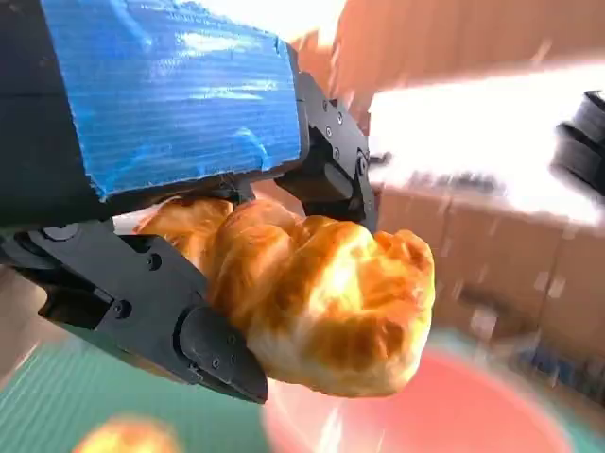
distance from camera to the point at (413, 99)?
Somewhere near 2.758 meters.

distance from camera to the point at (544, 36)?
Somewhere near 1.869 meters.

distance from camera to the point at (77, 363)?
Somewhere near 0.401 meters.

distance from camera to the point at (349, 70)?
Somewhere near 3.210 meters.

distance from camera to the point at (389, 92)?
Somewhere near 2.910 meters.

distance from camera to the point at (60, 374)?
Somewhere near 0.379 meters.

